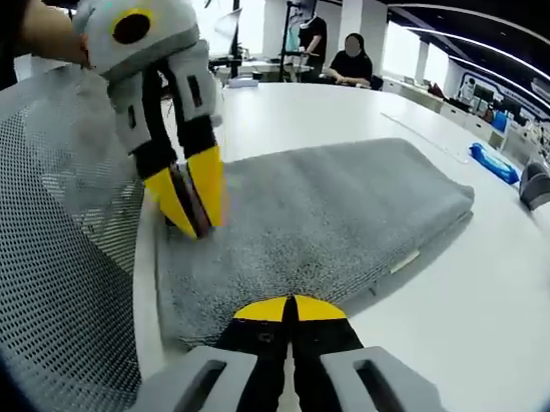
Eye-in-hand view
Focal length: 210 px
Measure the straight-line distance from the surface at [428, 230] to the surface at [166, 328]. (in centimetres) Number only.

21.7

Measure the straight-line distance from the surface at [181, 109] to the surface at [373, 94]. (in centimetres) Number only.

98.4

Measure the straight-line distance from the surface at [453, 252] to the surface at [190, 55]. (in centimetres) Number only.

28.1

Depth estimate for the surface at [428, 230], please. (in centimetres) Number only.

15.4

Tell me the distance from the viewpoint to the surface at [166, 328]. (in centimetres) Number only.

10.1

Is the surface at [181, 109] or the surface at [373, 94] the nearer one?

surface at [181, 109]

